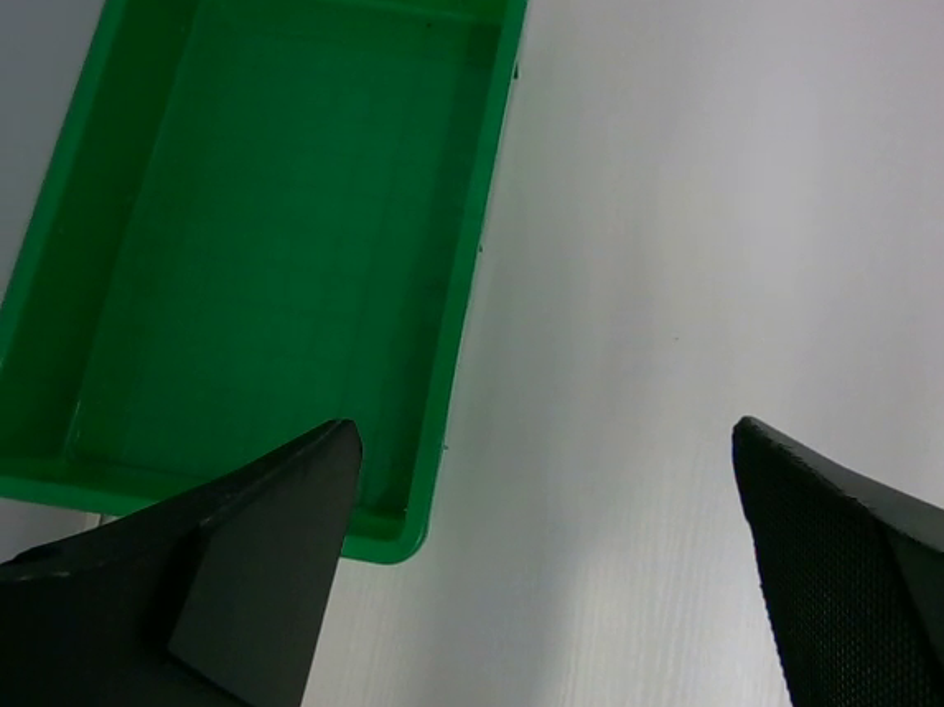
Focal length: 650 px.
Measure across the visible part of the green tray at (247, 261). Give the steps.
Physical size ≈ 24.3 cm
Edge pixels: (45, 184), (474, 265)
Size in the image = √((474 - 45)² + (265 - 184)²) = 437 px
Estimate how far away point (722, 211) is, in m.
0.418
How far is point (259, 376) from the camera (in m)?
0.393
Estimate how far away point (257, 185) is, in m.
0.417
